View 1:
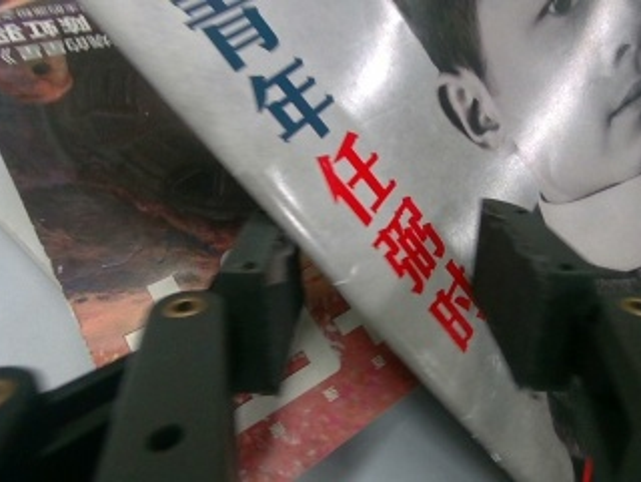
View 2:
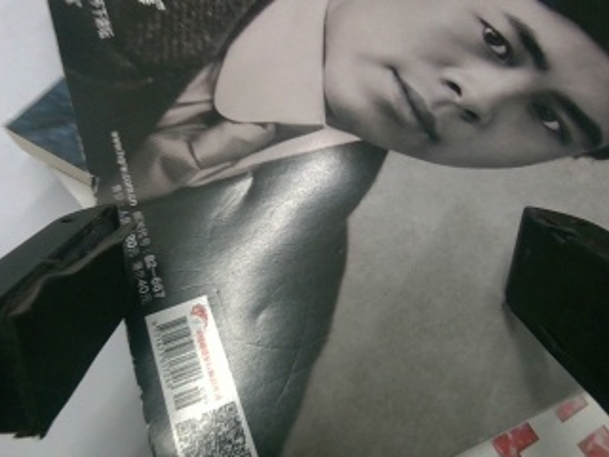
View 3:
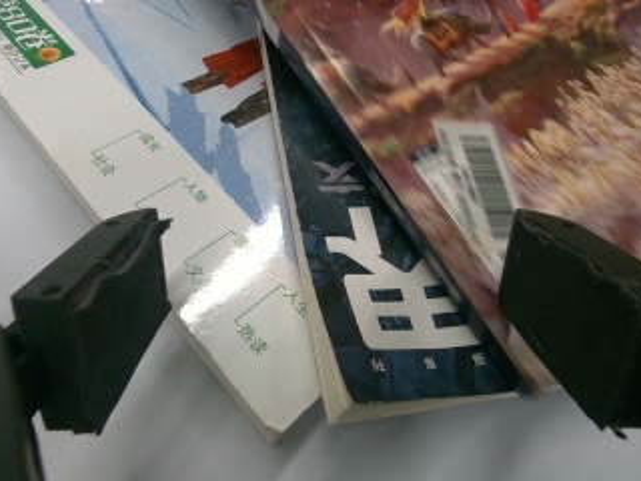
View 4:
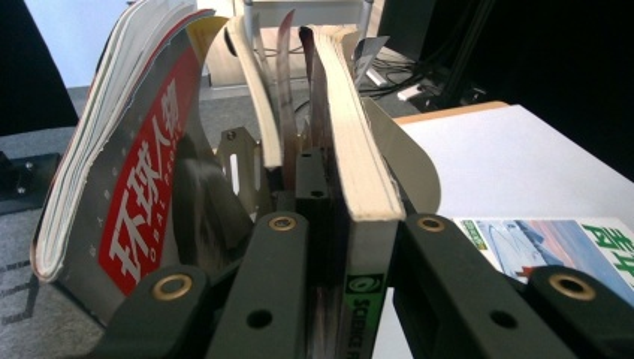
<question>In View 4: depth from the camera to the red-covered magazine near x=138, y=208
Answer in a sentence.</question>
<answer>The red-covered magazine near x=138, y=208 lies at roughly 12.8 cm from the camera.</answer>
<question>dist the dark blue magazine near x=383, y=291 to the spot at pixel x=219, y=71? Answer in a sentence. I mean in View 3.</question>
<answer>In the real scene, the dark blue magazine near x=383, y=291 and the spot at pixel x=219, y=71 are separated by 9.7 cm, point to point.</answer>
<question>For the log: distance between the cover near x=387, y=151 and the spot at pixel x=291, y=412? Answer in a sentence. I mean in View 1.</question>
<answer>The actual distance between the cover near x=387, y=151 and the spot at pixel x=291, y=412 is close to 6.0 cm.</answer>
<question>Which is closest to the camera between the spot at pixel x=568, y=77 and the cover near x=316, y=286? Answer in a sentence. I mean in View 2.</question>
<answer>Checking the spot at pixel x=568, y=77 against the cover near x=316, y=286, the one with less depth is the cover near x=316, y=286.</answer>
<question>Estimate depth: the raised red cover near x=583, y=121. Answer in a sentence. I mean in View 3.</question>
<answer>The camera is separated from the raised red cover near x=583, y=121 by 13.9 cm.</answer>
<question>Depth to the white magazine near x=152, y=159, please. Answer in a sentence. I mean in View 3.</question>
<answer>As far as I can tell, the white magazine near x=152, y=159 is 12.5 cm from the camera.</answer>
